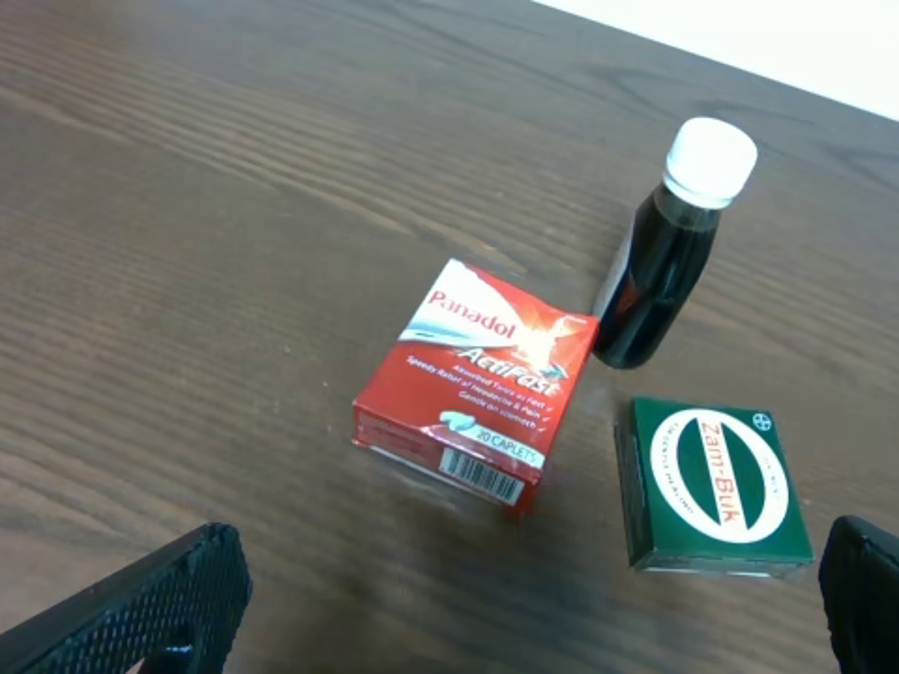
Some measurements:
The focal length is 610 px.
Operator: Is the dark bottle on the left or right of the gripper as seen in the photo?
Robot: right
Operator: Along the tool's pointing axis, how far past the tip is the red box at (x=463, y=401)? In cm, please.
Robot: 11.9
Operator: To reach the white cap, how far do I go left or right, up or down, forward or back? In cm, please.
Robot: right 7.0 / up 3.6 / forward 15.6
Operator: How far in front of the tool tip does the green Zam-Buk box at (x=712, y=515) sit along the gripper's pointing direction, ignoring sideways offset? In cm, please.
Robot: 9.9
Operator: What direction, left or right, puts the gripper in line with the red box at (x=463, y=401)?
Robot: left
Operator: how much left or right till im lined up with the green Zam-Buk box at (x=712, y=515)
In cm, please.
Robot: right 7.1
Operator: How far must the jaws travel forward to reach the level of the dark bottle? In cm, please.
Robot: 16.0
